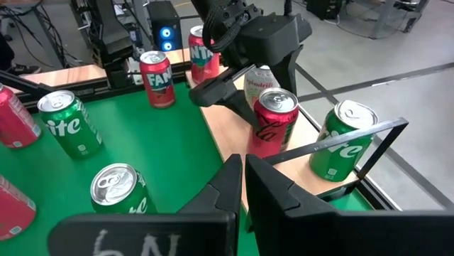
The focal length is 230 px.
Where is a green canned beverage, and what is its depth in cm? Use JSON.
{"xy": [60, 107], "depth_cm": 37.1}
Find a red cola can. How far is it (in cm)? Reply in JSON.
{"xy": [203, 60], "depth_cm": 49.5}
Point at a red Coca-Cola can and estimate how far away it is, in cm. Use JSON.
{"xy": [277, 110], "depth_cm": 30.7}
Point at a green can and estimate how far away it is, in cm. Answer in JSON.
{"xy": [333, 161], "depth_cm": 32.9}
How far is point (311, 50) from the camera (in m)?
2.54
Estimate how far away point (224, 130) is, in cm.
44.5
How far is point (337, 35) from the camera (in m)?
2.82
